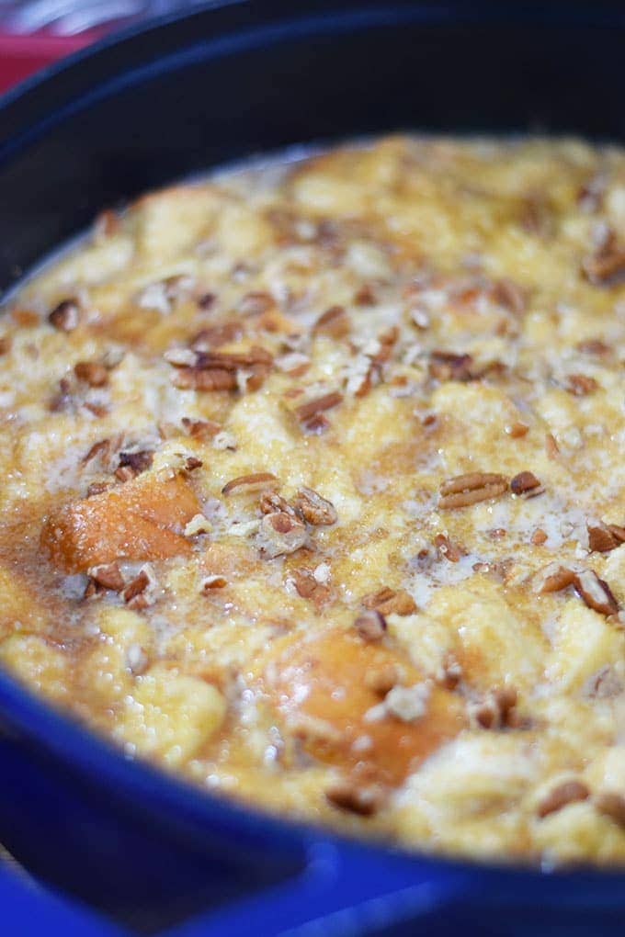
<question>The chopped pecan at 471,489 — depth? Use m. Roughly is fine. Use a full sentence.</question>
<answer>Along the camera's viewing axis, the chopped pecan at 471,489 is 0.54 m out.</answer>
<question>What width must the gripper clear to close on the chopped pecan at 471,489? Use m. Roughly is fine. Use a full sentence.</question>
<answer>A grasp on the chopped pecan at 471,489 requires a jaw opening of about 0.01 m.</answer>
<question>From the image, estimate how long the chopped pecan at 471,489 really is. Use m. Roughly is fine. Use a full sentence.</question>
<answer>At full length, the chopped pecan at 471,489 measures close to 0.02 m.</answer>
